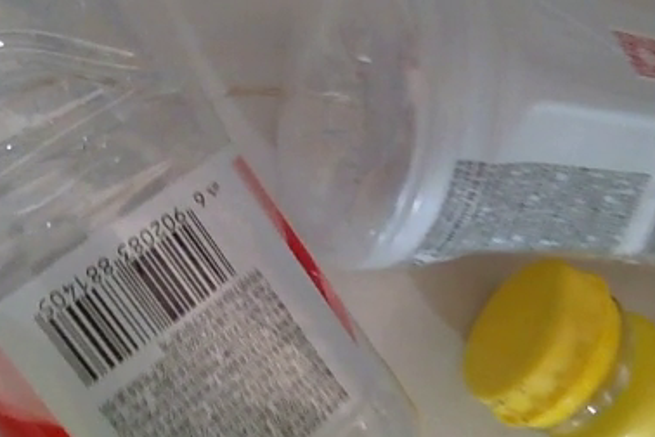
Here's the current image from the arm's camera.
Does nudging the yellow cap at (546, 335) on its left side, as the camera sees it, move it closer or farther, relative to the white label at (184, 352)? Answer: Farther.
If someone who confuses left with right were asked to point at the object on the left here, which would they point at, the white label at (184, 352) or the yellow bottle at (581, 370)? Answer: The yellow bottle.
Suppose a robot must pull the yellow cap at (546, 335), not push it, so it lines up with the image centre. Which side of the yellow cap at (546, 335) should the gripper hold, left or right? Answer: Left.
Which side of the image centre is crowded by the yellow bottle at (581, 370), right or left? Answer: Right.
